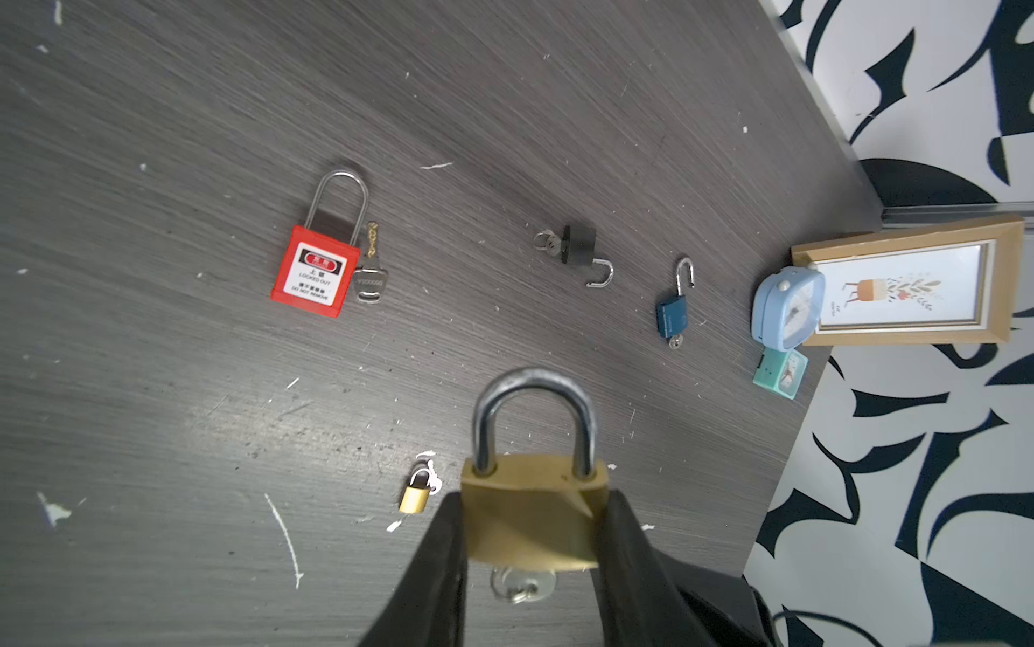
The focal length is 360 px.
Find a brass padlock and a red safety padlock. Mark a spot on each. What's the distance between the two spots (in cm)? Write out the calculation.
Brass padlock: pixel (533, 497), depth ≈ 8.4 cm
Red safety padlock: pixel (321, 261), depth ≈ 22.6 cm
Offset in the image plane ≈ 14.9 cm
Depth offset = 22.6 - 8.4 = 14.2 cm
Total distance = √(offset in the image plane² + depth offset²) = √(14.9² + 14.2²) = 20.6 cm
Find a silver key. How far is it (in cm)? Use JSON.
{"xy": [371, 277], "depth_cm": 25.7}
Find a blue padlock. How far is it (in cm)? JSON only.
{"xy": [673, 315], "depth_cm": 39.1}
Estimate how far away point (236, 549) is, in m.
0.249
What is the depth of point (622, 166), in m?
0.345
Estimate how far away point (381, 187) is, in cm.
25.3
